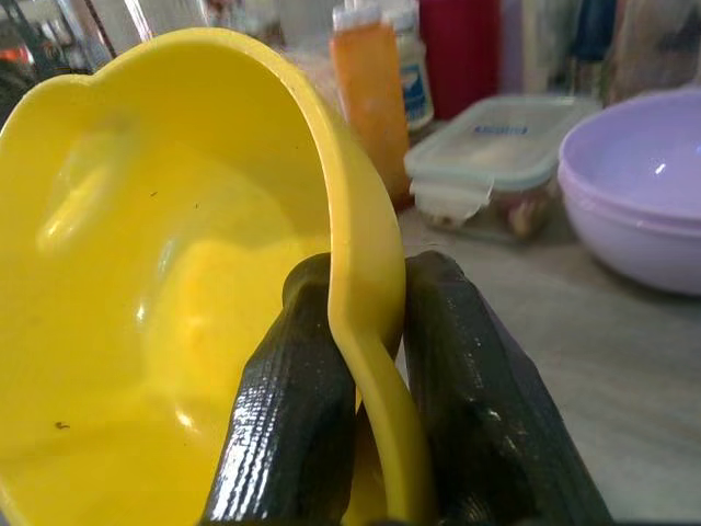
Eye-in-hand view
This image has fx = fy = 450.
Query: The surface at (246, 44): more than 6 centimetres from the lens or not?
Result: yes
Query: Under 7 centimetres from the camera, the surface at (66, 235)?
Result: no
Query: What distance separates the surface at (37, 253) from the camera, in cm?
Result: 15.2
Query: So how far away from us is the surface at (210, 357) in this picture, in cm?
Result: 15.7
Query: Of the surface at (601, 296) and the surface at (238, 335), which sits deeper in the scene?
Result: surface at (601, 296)
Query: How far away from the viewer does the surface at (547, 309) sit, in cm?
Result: 25.7
